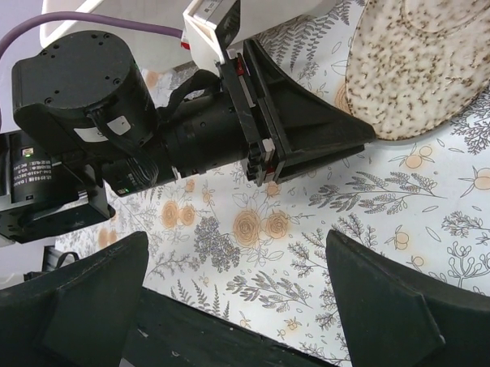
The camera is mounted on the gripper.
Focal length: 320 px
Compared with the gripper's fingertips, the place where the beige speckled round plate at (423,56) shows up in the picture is higher.
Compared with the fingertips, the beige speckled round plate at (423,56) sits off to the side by 0.142 m right.
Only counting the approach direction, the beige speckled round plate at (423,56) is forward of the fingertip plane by 0.158 m.
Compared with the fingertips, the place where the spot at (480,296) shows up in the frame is lower.
